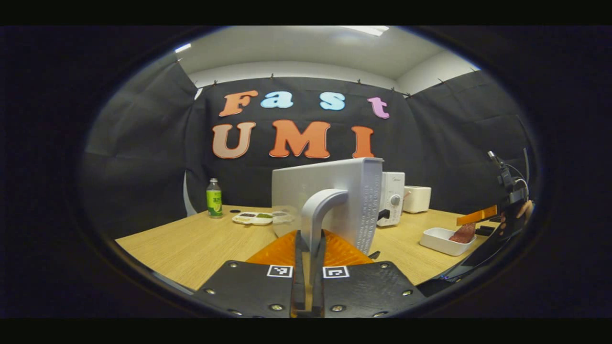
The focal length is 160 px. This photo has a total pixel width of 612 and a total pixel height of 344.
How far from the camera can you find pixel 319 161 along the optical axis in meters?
0.884

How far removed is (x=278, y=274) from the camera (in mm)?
65

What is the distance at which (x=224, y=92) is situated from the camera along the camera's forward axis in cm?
86.8

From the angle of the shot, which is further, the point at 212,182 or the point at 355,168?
the point at 212,182

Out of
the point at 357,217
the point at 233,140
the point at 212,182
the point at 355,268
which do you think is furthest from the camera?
the point at 233,140

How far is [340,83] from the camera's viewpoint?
95.9 cm

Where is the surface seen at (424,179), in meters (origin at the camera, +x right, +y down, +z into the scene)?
(0.876, 0.031, 0.886)

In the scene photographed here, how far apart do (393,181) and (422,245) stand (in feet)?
0.731

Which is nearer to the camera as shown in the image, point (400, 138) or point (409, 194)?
point (409, 194)

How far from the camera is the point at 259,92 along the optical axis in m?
0.890

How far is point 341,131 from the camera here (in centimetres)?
90.6

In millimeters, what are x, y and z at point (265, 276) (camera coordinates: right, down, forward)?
(-22, 61, 62)

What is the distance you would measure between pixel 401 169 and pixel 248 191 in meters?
1.013

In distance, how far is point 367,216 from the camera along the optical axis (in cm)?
12.2

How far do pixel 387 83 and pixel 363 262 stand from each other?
7.716 ft

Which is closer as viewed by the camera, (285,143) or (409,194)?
(409,194)

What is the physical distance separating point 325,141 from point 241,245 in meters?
0.772

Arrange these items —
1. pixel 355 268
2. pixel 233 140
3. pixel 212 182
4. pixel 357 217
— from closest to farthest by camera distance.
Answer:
pixel 355 268, pixel 357 217, pixel 212 182, pixel 233 140

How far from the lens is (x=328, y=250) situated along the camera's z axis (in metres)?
0.100

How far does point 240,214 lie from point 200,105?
0.986 metres

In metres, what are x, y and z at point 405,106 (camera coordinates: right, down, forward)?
(0.863, -0.686, 0.988)

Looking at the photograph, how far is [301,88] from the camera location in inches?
36.28

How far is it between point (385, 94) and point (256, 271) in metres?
1.428
